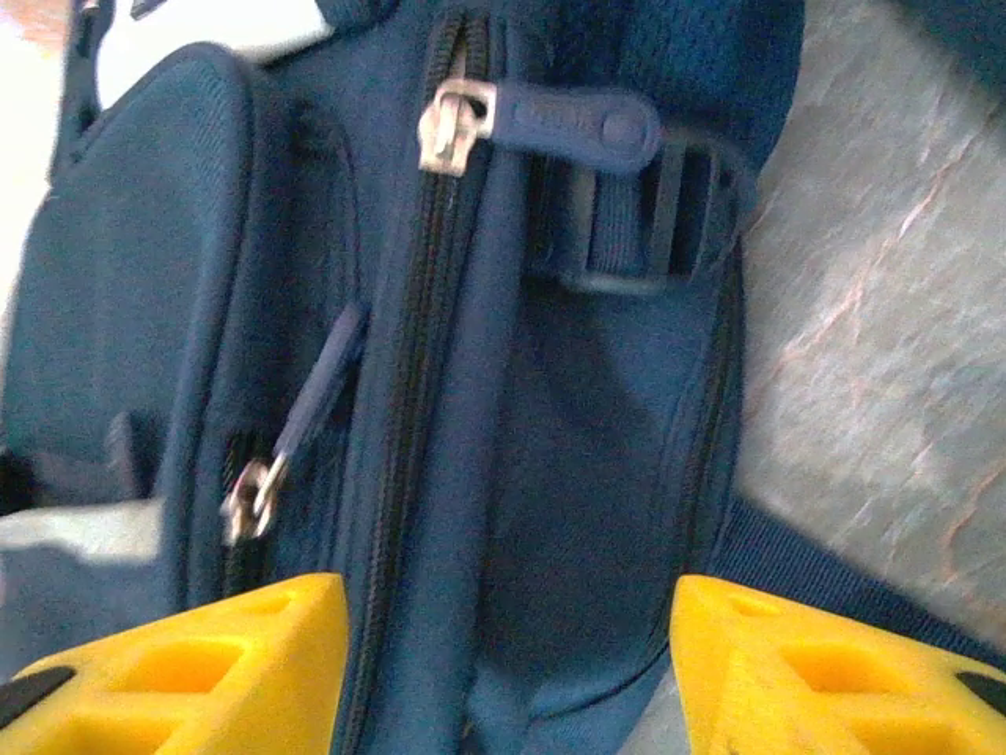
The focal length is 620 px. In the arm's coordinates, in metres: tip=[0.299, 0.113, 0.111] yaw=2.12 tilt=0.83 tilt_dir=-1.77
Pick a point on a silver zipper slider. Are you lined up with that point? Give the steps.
Silver zipper slider: at (458, 125)
Where the gripper would land if lowered vertically: (710, 527)
Offset right in the image ≈ -0.011 m
Offset up in the image ≈ 0.080 m
Image right, in the arm's axes = (cos(yaw), sin(yaw)) = (cos(2.12), sin(2.12)) = (-0.522, 0.853)
Image up, in the arm's axes = (-sin(yaw), cos(yaw)) = (-0.853, -0.522)
Move = offset right · image right + offset up · image up = -0.011 · (-0.522, 0.853) + 0.080 · (-0.853, -0.522) = (-0.062, -0.051) m
Target = tip + move = (0.299, 0.113) + (-0.062, -0.051) = (0.237, 0.062) m
Length of the move = √((-0.062)² + (-0.051)²) = 0.080 m
Lined up (within 0.02 m)? 0.080 ≥ 0.02, so no
